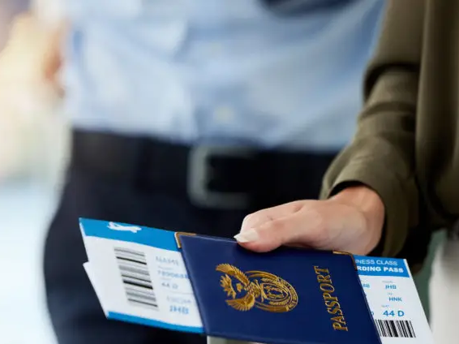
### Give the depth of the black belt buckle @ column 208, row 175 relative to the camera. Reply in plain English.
Approximately 4 ft.

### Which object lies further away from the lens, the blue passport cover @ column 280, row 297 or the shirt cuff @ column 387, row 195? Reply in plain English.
The shirt cuff is more distant.

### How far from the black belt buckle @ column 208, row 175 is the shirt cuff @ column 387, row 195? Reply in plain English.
I'd say 1 ft.

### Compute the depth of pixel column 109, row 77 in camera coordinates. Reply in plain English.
The depth is 4 ft.

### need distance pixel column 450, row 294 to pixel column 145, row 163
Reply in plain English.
Approximately 1 ft.

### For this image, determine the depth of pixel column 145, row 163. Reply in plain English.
4 ft.

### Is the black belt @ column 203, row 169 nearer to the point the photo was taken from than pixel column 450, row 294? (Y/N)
N

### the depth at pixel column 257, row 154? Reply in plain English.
It's roughly 4 ft from the lens.

